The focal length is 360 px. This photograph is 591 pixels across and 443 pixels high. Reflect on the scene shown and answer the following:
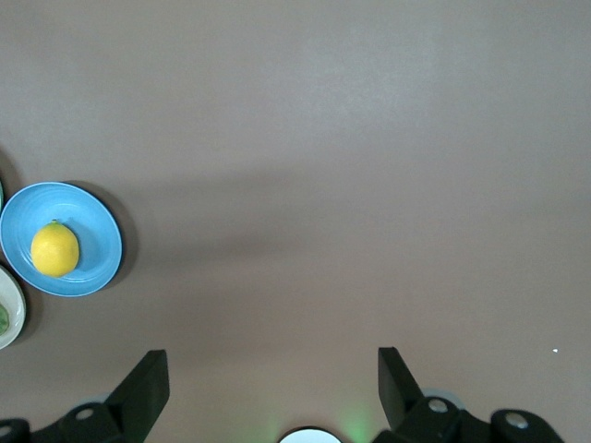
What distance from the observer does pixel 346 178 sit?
579 millimetres

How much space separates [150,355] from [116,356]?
2.049 ft

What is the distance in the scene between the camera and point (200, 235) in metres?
0.60

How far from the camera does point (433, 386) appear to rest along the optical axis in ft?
2.23

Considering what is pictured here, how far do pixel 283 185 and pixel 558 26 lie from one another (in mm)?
469

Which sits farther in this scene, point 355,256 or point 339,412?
point 339,412

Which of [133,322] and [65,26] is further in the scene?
[133,322]

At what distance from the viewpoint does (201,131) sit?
562 millimetres

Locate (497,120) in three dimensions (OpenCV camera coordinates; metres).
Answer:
(0.313, -0.161, 0.556)

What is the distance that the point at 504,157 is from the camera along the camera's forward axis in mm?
570

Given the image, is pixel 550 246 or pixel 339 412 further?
pixel 339 412

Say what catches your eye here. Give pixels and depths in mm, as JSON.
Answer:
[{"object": "blue plate", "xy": [93, 232], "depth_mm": 592}, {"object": "lemon", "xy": [54, 250], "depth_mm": 550}]

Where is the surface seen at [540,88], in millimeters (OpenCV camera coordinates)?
(373, -207, 543)

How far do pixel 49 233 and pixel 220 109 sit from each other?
0.33 m

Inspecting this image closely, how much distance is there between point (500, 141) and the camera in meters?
0.56

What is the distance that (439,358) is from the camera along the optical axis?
664 mm

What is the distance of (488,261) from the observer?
0.62 meters

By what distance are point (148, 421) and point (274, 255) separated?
485 mm
